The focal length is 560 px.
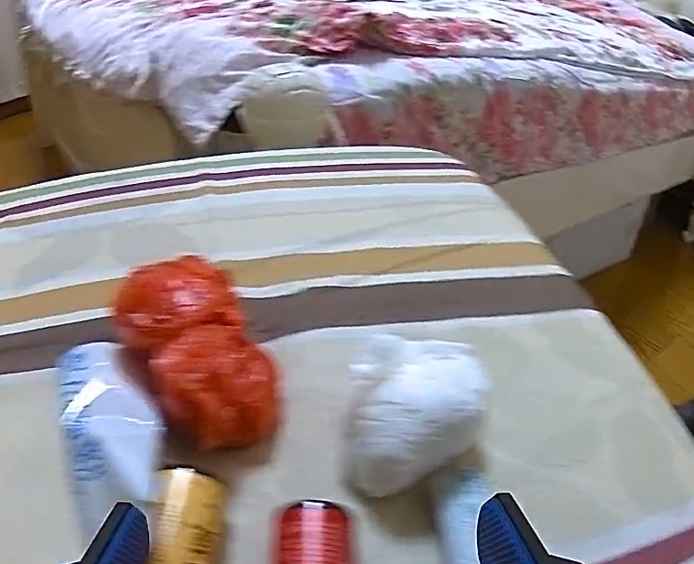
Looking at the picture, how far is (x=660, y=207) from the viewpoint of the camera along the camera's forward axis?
182.7 centimetres

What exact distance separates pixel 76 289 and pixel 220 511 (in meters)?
0.155

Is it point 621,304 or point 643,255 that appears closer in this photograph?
point 621,304

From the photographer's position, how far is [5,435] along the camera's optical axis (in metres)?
0.176

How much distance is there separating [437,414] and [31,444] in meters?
0.144

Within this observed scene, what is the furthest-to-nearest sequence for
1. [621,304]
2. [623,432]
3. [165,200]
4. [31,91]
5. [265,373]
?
[31,91] > [621,304] > [165,200] > [623,432] > [265,373]

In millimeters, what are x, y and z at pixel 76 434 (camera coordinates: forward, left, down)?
(155, 84, 45)

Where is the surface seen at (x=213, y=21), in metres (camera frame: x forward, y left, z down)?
(0.661, 0.165, -0.344)

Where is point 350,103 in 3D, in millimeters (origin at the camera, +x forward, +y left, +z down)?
(636, -6, -210)

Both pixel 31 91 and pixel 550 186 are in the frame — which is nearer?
pixel 550 186

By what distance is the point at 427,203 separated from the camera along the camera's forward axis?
342 mm

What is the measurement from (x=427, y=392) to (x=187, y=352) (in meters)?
0.075

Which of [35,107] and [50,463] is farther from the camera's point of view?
[35,107]

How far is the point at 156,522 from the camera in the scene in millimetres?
135

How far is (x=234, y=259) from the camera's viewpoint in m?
0.275

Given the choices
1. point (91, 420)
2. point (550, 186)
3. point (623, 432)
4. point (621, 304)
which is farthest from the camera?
point (621, 304)

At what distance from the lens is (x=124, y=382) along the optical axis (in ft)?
0.577

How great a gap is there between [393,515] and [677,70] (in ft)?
4.735

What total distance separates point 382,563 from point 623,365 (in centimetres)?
15.5

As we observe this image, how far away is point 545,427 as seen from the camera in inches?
7.99

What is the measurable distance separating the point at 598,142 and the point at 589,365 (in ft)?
3.144

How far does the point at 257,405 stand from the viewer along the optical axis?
0.176 meters

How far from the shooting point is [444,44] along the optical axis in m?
0.780
